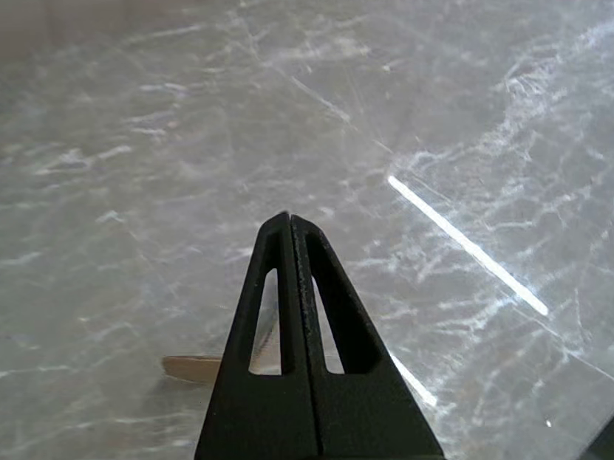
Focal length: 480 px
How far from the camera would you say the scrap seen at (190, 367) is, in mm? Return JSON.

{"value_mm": 218}

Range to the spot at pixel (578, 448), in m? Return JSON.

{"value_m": 0.276}

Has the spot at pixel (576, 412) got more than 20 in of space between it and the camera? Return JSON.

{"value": false}

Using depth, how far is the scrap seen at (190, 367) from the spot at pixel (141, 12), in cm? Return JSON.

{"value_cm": 39.1}

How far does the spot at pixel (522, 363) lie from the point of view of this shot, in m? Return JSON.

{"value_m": 0.303}

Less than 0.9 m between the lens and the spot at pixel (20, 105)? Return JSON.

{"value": true}

